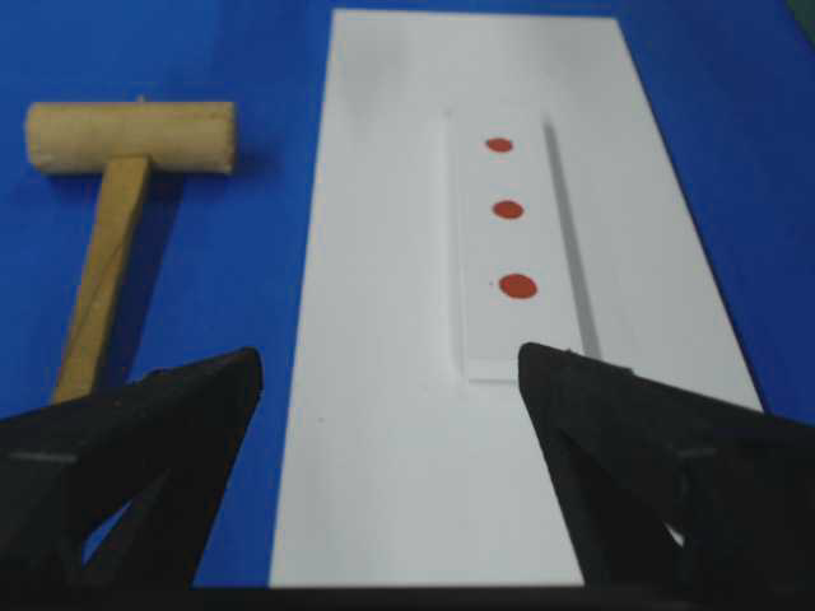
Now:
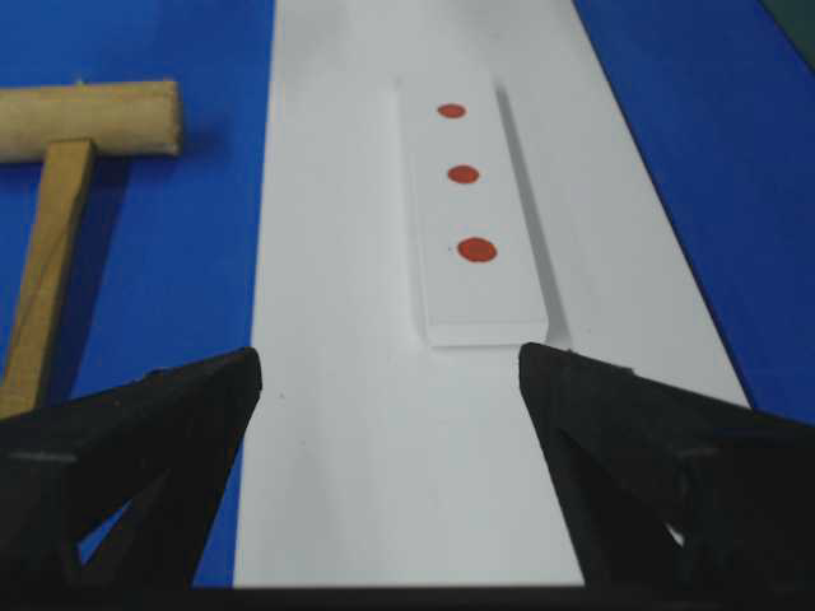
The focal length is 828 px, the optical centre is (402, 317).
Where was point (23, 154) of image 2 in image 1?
[84, 166]
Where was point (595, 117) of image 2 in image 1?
[640, 157]
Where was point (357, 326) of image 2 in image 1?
[396, 354]
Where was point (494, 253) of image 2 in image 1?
[535, 291]
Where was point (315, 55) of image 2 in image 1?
[368, 81]
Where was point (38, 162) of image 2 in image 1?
[98, 174]
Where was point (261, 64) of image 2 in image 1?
[315, 87]
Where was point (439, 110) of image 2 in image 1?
[488, 143]
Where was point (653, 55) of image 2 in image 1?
[702, 96]
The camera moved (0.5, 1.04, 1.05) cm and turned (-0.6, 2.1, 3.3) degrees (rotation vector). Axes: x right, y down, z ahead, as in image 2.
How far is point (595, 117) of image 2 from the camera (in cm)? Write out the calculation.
In image 1: (640, 157)
Lens distortion: small
With the camera's turn undone = (640, 157) rotated by (0.6, -2.1, -3.3) degrees = (598, 137)
Disparity in y = 137 - 117 = 20 px
Pixels from centre = 137 - 317 = -180 px
Depth = (focal length * move down - pixels from centre * move ahead) / disparity = (828 * 1.04 - (-180) * 1.05) / 20 = (861.12 - (-189)) / 20 = 1050.12 / 20 = 52.5 cm
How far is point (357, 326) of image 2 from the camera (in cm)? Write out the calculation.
In image 1: (396, 354)
Lens distortion: small
With the camera's turn undone = (396, 354) rotated by (0.6, -2.1, -3.3) degrees = (368, 347)
Disparity in y = 347 - 326 = 21 px
Pixels from centre = 347 - 317 = 30 px
Depth = (focal length * move down - pixels from centre * move ahead) / disparity = (828 * 1.04 - 30 * 1.05) / 21 = (861.12 - 31.5) / 21 = 829.62 / 21 = 39.5 cm
